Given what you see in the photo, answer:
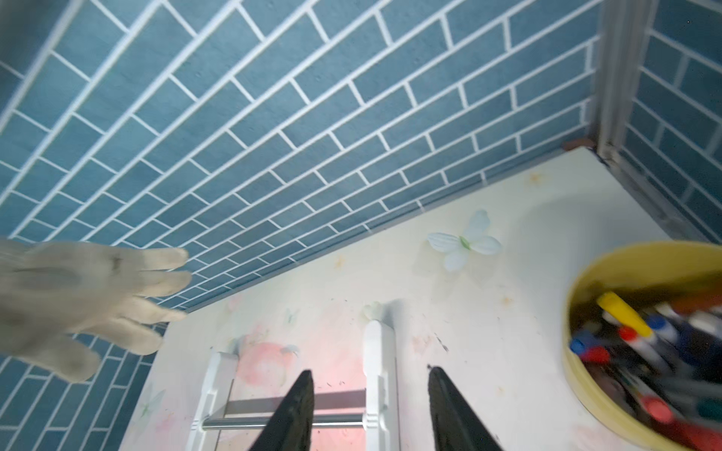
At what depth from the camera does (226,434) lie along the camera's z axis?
1.540 ft

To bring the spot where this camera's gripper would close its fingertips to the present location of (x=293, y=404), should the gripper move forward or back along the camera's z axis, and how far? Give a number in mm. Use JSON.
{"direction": "back", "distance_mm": 20}

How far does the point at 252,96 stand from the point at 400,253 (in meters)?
0.330

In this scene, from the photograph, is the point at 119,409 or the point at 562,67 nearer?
the point at 562,67

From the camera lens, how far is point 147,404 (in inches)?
25.77

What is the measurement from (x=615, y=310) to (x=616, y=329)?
2.7 centimetres

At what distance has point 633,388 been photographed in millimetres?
156

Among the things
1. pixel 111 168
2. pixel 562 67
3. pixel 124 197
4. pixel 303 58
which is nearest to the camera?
pixel 303 58

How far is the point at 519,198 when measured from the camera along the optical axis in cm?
40.6

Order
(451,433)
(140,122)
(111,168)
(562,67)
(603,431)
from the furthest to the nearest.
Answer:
(111,168) → (140,122) → (562,67) → (603,431) → (451,433)

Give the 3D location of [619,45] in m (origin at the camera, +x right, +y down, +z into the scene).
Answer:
(0.302, -0.209, 0.300)

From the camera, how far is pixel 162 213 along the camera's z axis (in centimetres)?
50.1

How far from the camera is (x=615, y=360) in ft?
0.568

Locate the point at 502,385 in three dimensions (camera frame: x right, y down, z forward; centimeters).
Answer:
(16.3, 16.7, 29.8)

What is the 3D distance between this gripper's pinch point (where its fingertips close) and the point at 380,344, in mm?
276

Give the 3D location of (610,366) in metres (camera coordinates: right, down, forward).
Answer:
(0.169, 0.085, 0.173)

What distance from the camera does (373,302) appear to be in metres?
0.449

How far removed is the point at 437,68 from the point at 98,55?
0.415 metres

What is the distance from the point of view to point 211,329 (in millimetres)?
669

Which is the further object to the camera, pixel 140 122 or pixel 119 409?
pixel 119 409

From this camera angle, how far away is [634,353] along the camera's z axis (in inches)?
7.14

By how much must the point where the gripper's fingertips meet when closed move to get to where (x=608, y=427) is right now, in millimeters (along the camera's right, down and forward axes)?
(214, 108, 127)

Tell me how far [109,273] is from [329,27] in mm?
344

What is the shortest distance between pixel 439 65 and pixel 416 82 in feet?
0.109

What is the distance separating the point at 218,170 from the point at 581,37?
0.549m

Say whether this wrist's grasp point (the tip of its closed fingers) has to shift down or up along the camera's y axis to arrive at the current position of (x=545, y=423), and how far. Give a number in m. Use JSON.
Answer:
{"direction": "down", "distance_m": 0.135}

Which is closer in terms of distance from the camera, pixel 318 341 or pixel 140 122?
pixel 140 122
